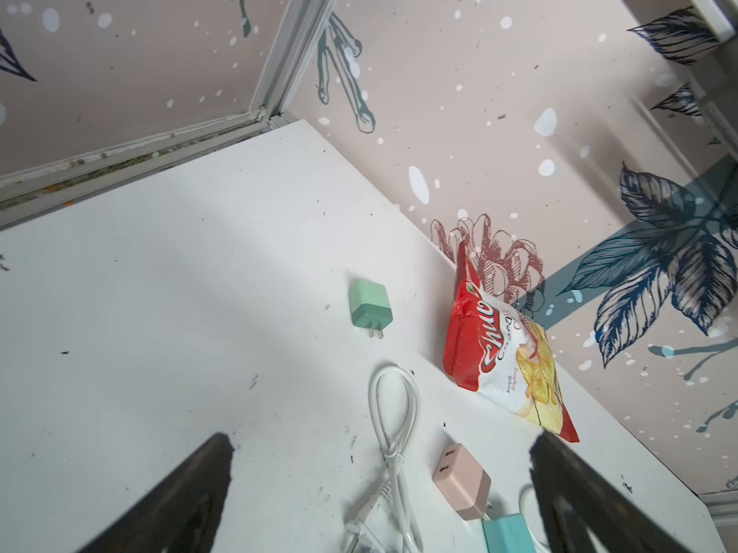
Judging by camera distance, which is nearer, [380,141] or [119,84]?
[119,84]

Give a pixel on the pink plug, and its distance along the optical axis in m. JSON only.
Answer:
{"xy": [461, 481], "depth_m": 0.287}

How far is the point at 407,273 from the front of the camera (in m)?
0.456

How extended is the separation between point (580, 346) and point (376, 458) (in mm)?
523

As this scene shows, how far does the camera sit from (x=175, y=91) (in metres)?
0.364

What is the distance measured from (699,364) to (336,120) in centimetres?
76.5

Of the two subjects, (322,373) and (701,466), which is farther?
(701,466)

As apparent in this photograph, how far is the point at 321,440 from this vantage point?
260 mm

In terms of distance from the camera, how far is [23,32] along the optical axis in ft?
0.719

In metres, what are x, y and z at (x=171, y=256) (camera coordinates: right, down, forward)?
(-0.165, -0.016, 0.268)

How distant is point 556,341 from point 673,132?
37.1 centimetres

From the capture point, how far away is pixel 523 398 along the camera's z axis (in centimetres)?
41.1

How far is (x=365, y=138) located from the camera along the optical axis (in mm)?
521

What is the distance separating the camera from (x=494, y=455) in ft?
1.198

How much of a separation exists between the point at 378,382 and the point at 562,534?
25.0 cm

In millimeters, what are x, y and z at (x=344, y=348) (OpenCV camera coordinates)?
(-25, 69, 321)

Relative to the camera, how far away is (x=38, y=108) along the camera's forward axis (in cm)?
25.8

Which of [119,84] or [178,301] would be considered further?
[119,84]
